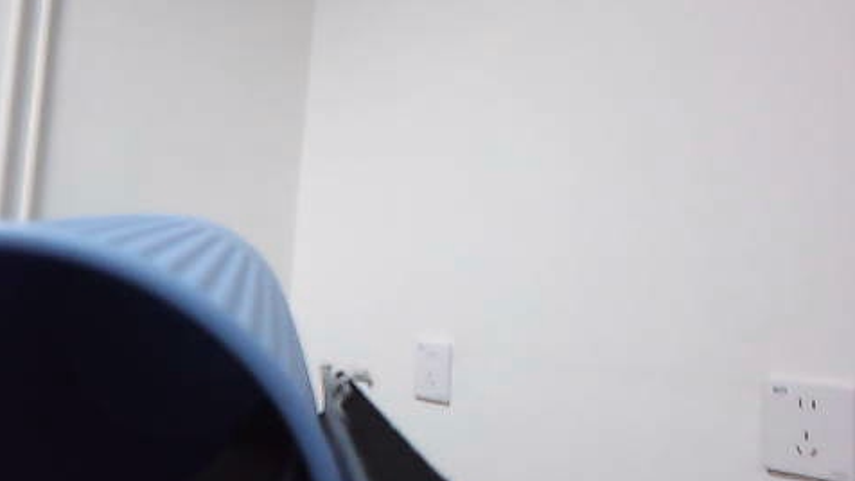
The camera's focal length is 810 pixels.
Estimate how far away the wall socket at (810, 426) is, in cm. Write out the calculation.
Real size: about 9.5 cm
Edge pixels: (810, 379), (810, 480)
Size in the image = 480 - 379 = 101 px
Depth = focal length * real size / size in the image = 810 * 9.5 / 101 = 76.2 cm
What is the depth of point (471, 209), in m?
1.155
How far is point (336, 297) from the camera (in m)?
1.373
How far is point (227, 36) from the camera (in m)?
1.396
